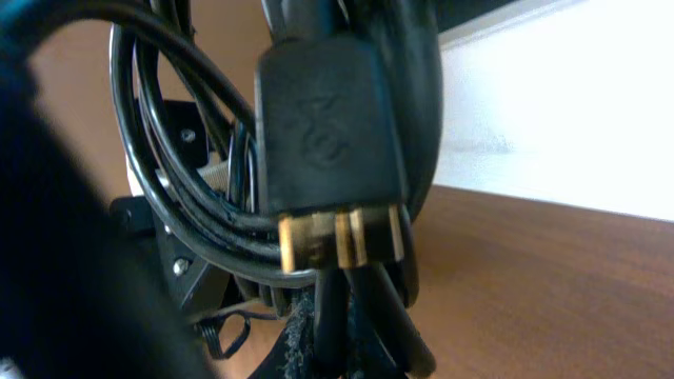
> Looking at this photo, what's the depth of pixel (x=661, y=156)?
around 0.49 m
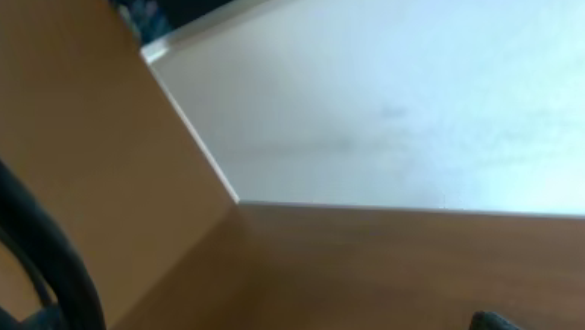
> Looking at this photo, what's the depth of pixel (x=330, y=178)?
around 0.86 m
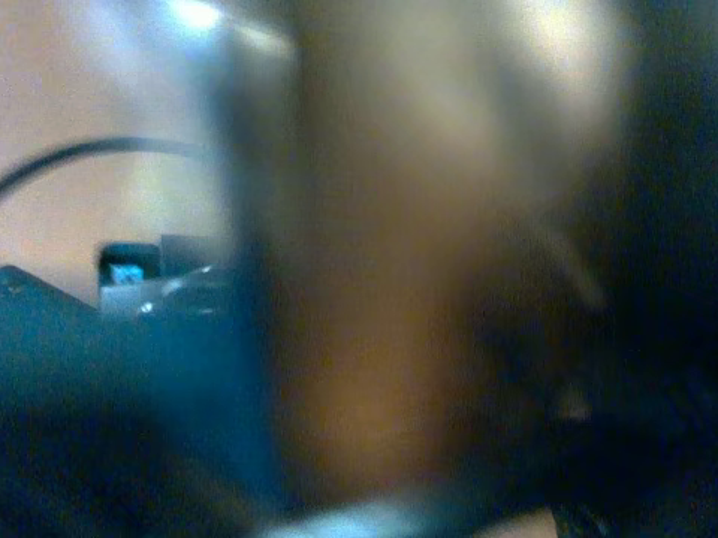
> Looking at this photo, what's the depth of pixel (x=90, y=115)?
around 0.79 m
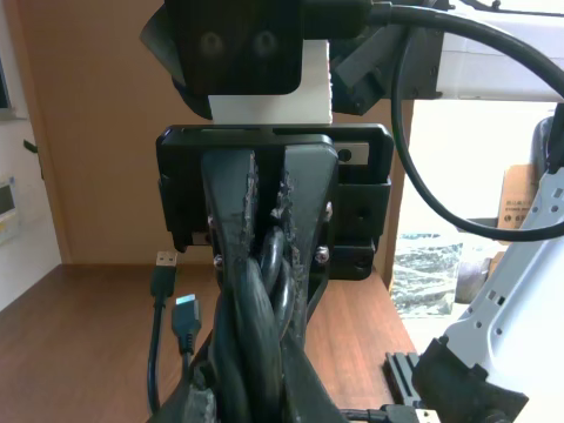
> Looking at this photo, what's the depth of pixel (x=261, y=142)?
around 0.15 m
